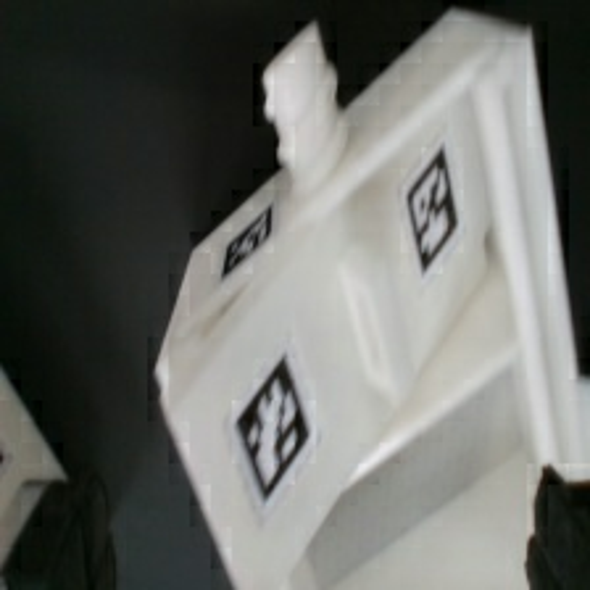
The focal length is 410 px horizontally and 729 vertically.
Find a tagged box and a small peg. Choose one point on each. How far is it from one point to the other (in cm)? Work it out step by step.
Tagged box: pixel (330, 317), depth ≈ 14.1 cm
Small peg: pixel (304, 101), depth ≈ 13.5 cm
Offset in the image plane ≈ 4.1 cm
Depth offset = 14.1 - 13.5 = 0.6 cm
Total distance = sqrt(offset in the image plane^2 + depth offset^2) = sqrt(4.1^2 + 0.6^2) = 4.1 cm
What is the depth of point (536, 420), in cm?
14.9
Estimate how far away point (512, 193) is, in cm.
12.8
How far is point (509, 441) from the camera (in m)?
0.210
